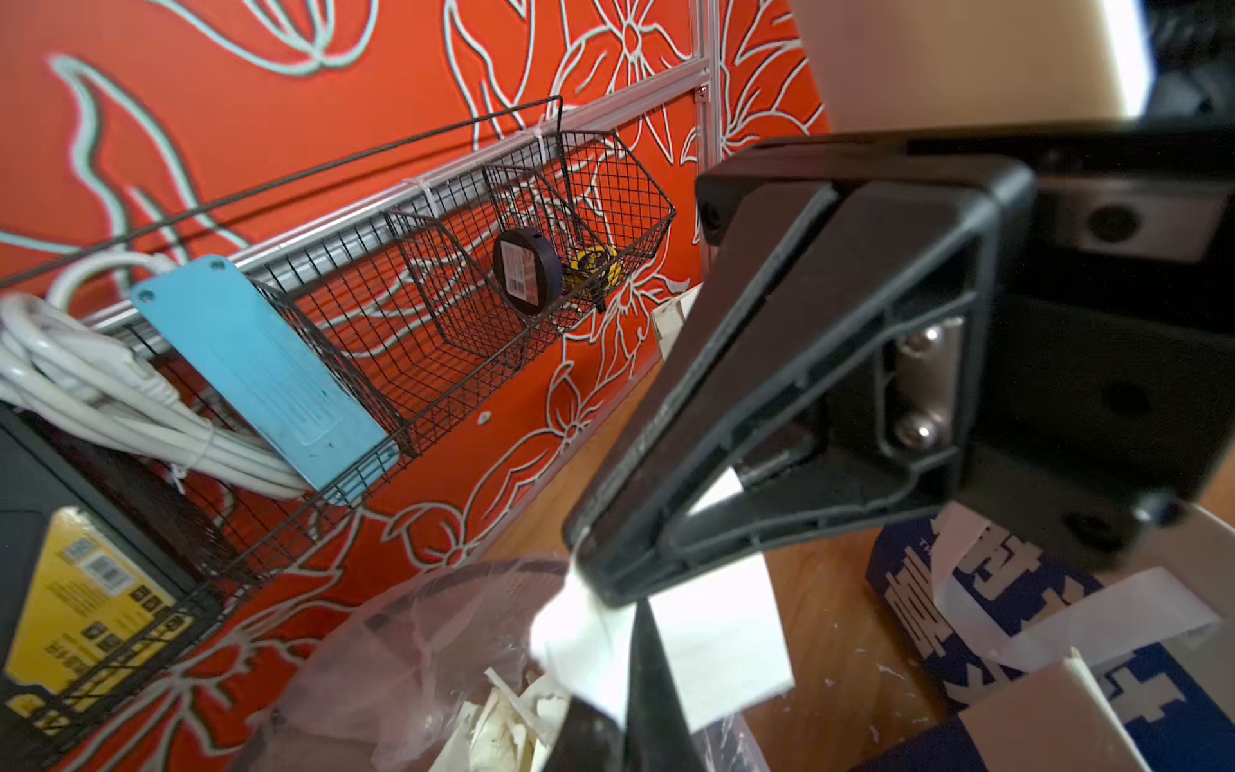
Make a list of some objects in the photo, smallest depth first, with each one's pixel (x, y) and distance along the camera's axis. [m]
light blue box: [214, 316], 0.251 m
black round tape roll: [527, 266], 0.422 m
black wire basket: [403, 303], 0.426 m

